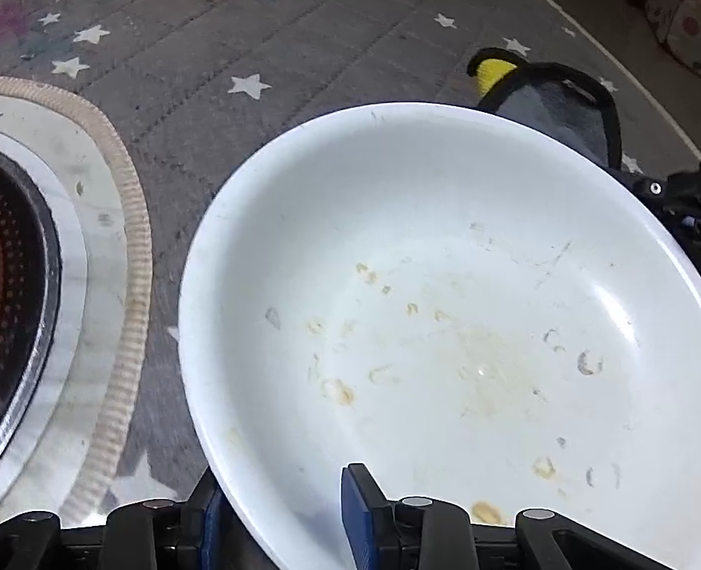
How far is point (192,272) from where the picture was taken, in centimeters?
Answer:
15.9 centimeters
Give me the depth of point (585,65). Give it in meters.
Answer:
0.429 meters
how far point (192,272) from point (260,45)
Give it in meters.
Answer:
0.217 meters
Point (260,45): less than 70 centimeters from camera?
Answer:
yes
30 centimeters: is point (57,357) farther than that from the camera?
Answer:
no
